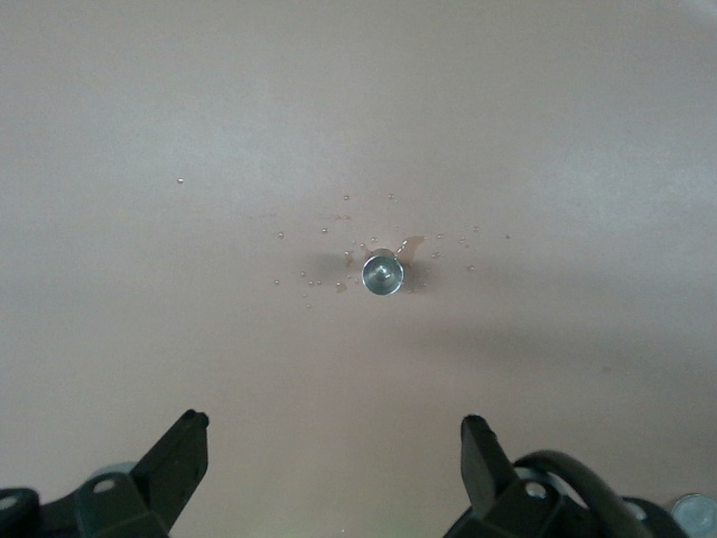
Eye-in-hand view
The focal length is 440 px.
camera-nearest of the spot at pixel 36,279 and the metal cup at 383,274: The metal cup at 383,274.
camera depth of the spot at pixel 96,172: 616 mm.
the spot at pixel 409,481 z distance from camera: 674 mm.
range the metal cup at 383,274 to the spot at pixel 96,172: 442 mm.
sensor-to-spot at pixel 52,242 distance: 634 mm.
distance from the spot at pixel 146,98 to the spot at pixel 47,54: 145 mm.
